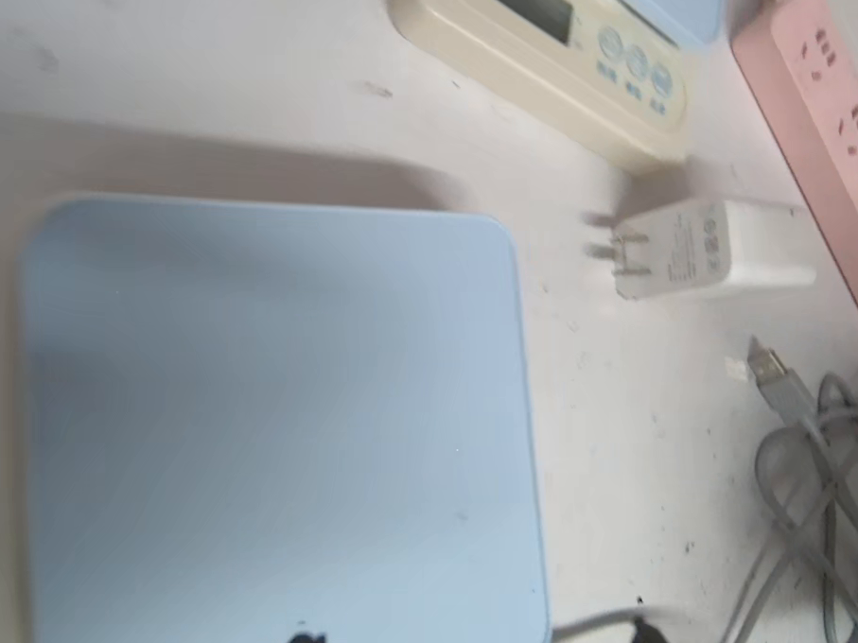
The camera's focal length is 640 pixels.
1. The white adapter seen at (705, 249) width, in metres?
0.032
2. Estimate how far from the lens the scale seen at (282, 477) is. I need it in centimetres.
15.0
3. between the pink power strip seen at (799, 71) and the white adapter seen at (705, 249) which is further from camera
pink power strip
